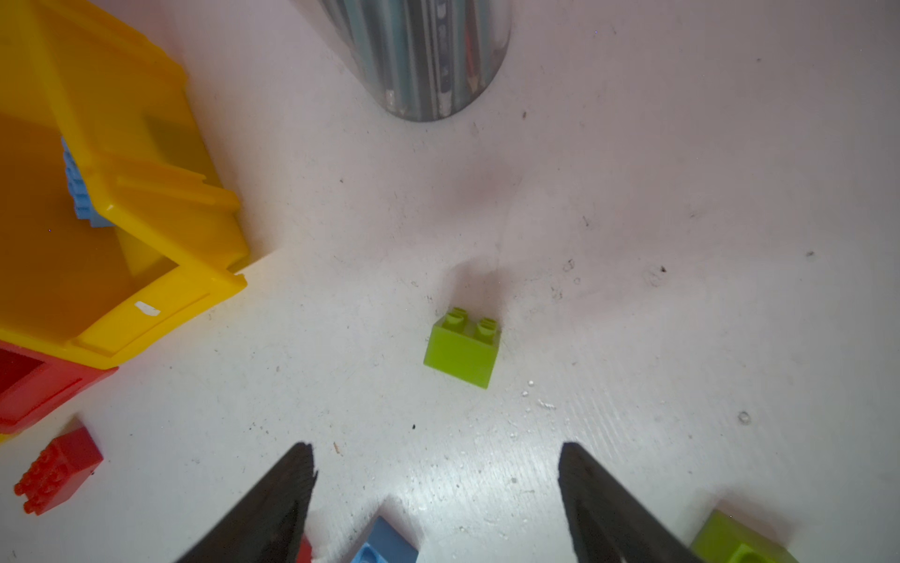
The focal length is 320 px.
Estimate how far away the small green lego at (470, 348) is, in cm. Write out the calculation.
Real size ≈ 3.2 cm
Endpoints: (430, 334), (496, 357)
Size in the image = sqrt((496 - 430)^2 + (357 - 334)^2) = 70 px
Depth = focal length * real size / size in the image = 320 * 3.2 / 70 = 14.6 cm
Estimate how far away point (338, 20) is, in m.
0.113
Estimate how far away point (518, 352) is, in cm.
16.9
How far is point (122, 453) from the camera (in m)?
0.254
